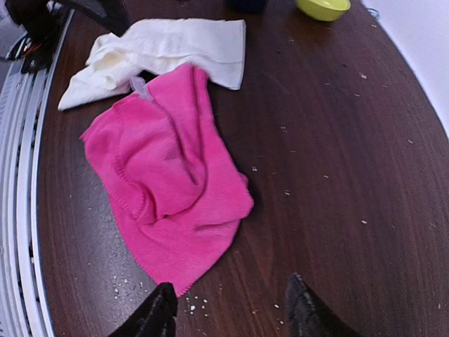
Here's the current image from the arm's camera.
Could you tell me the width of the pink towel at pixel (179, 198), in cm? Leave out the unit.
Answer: 14.2
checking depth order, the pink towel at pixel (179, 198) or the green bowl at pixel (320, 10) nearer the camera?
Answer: pink towel
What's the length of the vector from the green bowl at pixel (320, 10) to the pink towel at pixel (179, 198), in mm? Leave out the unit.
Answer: 401
